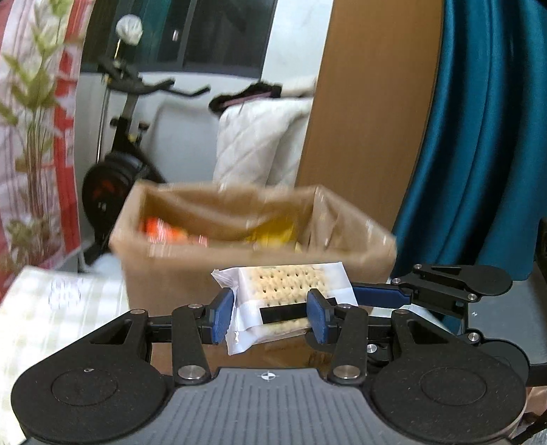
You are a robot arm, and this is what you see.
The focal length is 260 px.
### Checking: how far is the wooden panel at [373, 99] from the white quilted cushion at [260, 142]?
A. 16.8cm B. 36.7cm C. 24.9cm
B

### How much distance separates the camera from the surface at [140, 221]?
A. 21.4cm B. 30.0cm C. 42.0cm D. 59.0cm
B

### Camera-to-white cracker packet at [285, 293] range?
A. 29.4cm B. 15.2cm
B

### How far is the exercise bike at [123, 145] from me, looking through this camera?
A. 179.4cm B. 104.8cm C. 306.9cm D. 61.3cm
B

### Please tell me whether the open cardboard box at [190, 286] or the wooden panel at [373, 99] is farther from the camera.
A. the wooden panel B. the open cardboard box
A

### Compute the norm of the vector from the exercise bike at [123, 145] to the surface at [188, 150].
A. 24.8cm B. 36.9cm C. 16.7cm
B

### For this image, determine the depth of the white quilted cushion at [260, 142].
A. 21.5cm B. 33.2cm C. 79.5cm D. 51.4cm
C

